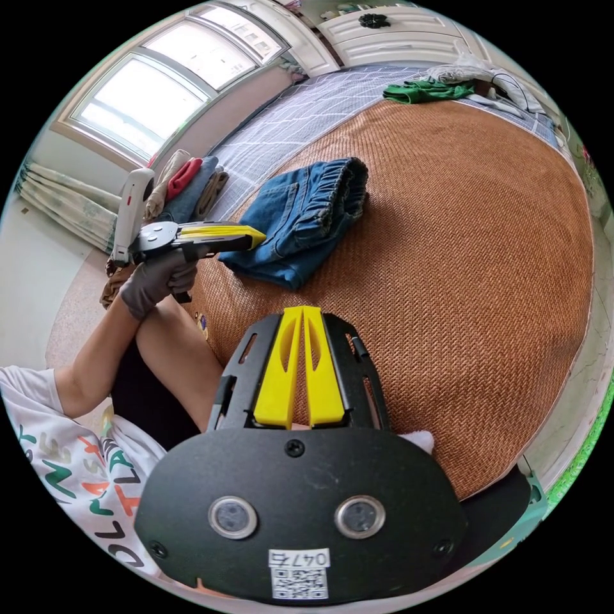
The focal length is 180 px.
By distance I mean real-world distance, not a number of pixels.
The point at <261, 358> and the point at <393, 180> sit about 291 mm from each other.
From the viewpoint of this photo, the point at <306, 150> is 344 mm away.
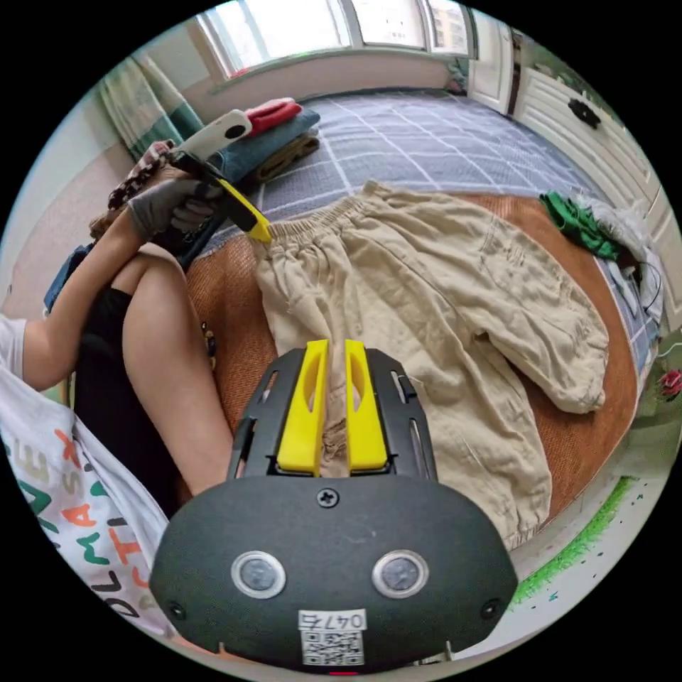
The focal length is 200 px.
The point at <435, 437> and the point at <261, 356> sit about 238 mm from each other.
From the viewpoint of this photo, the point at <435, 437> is 193 mm away.
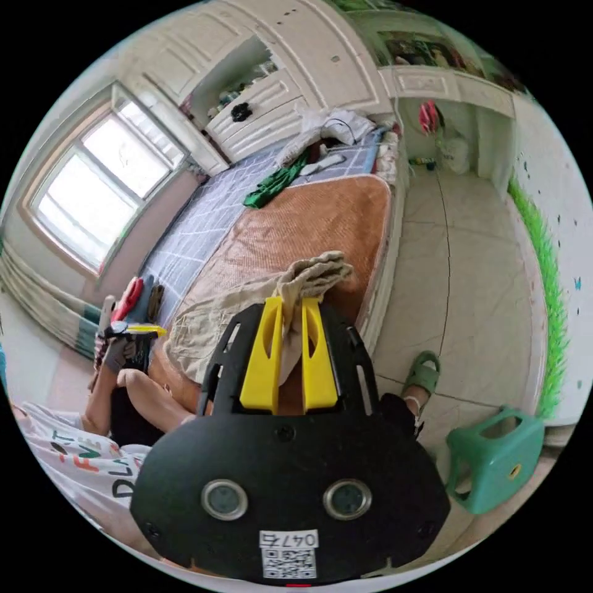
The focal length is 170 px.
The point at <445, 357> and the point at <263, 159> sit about 1690 mm from each other.
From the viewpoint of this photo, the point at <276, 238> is 528 mm away.
